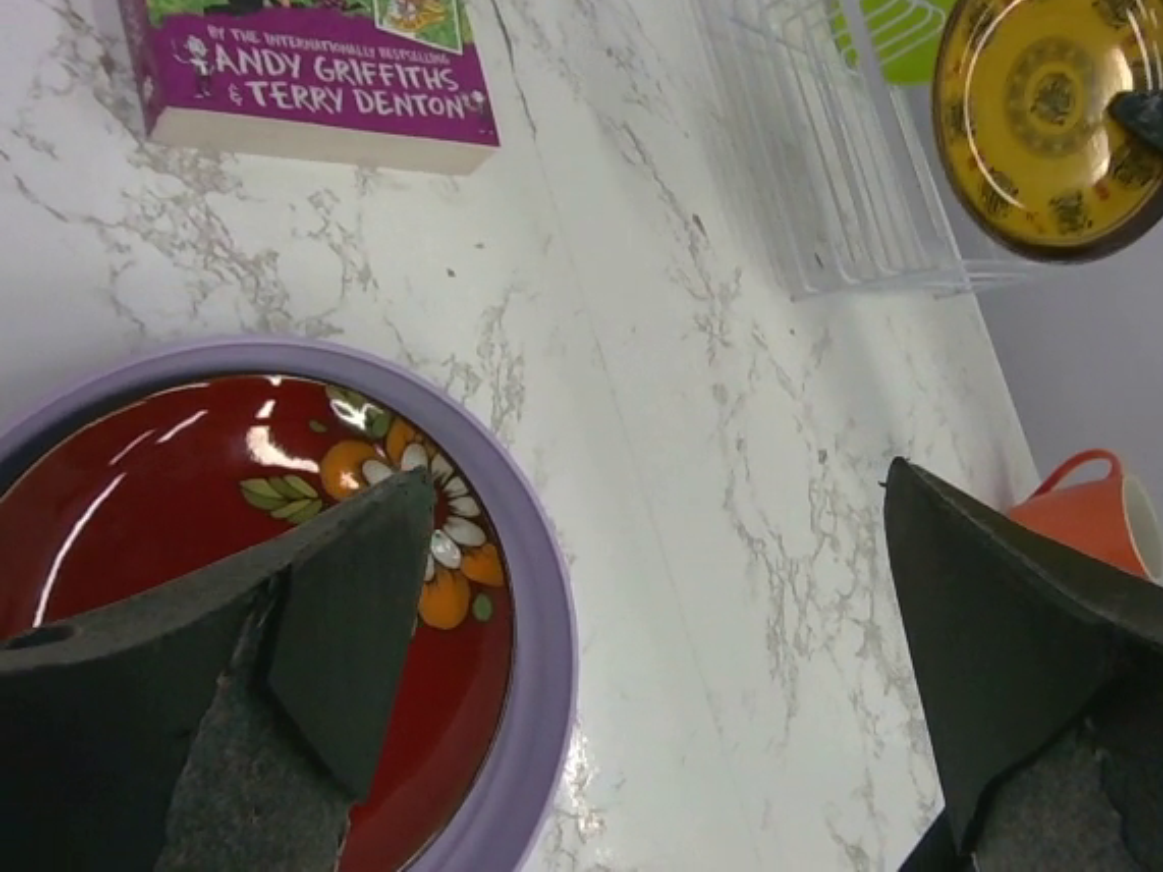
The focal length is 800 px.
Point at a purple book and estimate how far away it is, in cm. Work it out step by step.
Location: (306, 17)
Endpoints: (127, 33), (475, 33)
Apparent size = 475 - 127 = 348 px
Actual size ≈ 13.3 cm
Depth = focal length * actual size / apparent size = 800 * 13.3 / 348 = 30.6 cm
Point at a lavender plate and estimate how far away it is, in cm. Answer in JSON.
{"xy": [534, 628], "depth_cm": 29.8}
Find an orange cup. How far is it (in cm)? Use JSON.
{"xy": [1090, 506], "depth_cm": 60.3}
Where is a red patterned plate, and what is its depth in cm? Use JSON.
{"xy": [184, 485], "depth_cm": 23.2}
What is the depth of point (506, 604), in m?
0.285
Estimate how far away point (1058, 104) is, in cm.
37.8
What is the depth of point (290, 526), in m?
0.252
